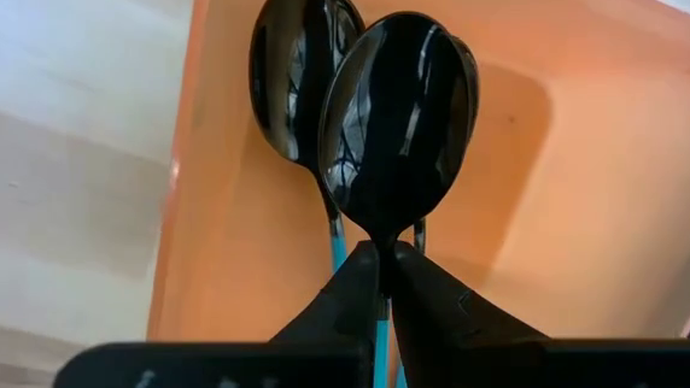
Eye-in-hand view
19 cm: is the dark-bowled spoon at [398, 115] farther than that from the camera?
no

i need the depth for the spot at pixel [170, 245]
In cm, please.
about 13.8 cm

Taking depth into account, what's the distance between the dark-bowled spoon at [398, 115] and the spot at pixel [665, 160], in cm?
about 14.7 cm

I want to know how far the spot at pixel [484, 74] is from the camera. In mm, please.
about 137 mm

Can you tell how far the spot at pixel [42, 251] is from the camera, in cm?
about 13.1 cm

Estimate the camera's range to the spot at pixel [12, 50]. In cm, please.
about 11.2 cm

